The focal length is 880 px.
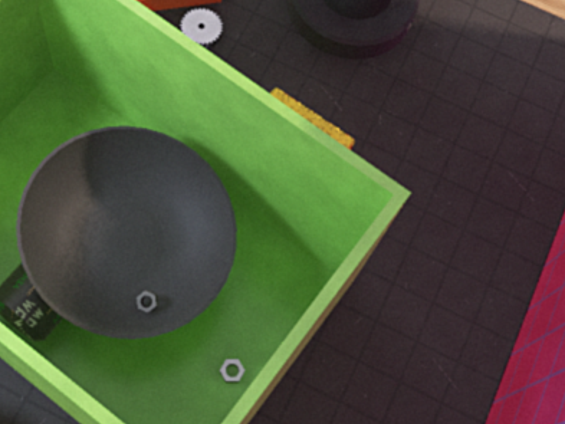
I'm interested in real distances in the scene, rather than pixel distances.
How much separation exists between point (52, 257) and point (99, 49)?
0.622 feet

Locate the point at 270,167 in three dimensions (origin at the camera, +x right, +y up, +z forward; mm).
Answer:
(-10, 38, 737)

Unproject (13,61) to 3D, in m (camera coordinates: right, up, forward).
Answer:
(-0.251, 0.141, 0.804)

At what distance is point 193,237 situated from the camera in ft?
2.563

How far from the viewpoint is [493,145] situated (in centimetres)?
91.2

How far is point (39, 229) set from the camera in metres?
0.731

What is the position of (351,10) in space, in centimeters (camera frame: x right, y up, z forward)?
(7.1, 20.6, 89.5)

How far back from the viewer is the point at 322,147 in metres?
0.649

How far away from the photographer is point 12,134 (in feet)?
2.803

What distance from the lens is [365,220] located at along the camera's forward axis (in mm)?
702

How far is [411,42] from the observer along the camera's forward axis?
94.7 cm

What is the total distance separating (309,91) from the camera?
91.2cm

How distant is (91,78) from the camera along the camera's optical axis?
840 mm
